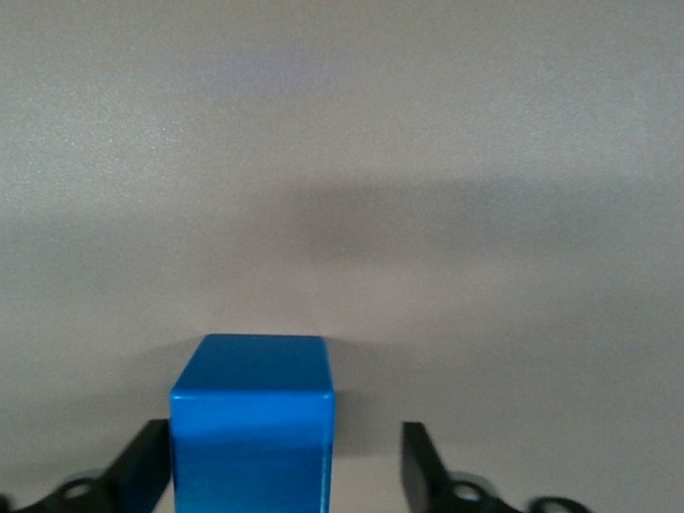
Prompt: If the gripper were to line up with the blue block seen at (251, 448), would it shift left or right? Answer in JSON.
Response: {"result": "left"}

